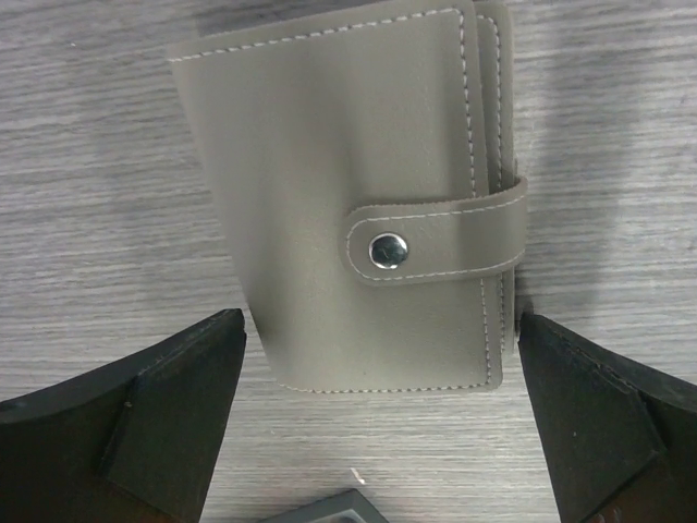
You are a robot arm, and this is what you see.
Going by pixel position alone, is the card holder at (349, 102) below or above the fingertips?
above

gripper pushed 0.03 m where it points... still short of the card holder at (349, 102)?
no

